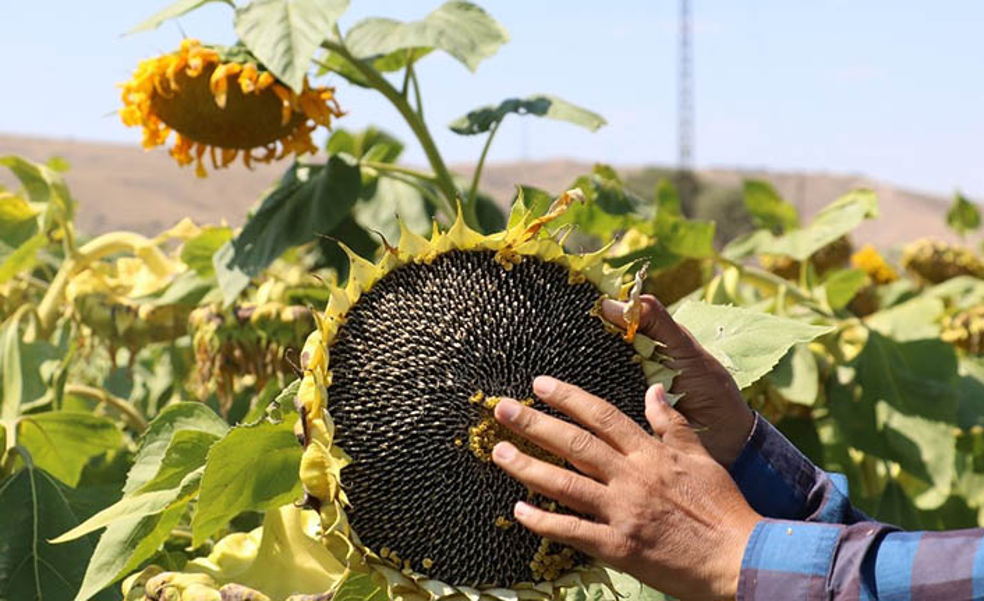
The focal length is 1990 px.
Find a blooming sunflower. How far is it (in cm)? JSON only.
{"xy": [223, 106], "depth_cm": 190.7}
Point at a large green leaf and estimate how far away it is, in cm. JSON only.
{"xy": [912, 407], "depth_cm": 219.7}
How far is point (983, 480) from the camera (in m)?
2.447
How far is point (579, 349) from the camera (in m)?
1.351
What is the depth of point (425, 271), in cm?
136.8
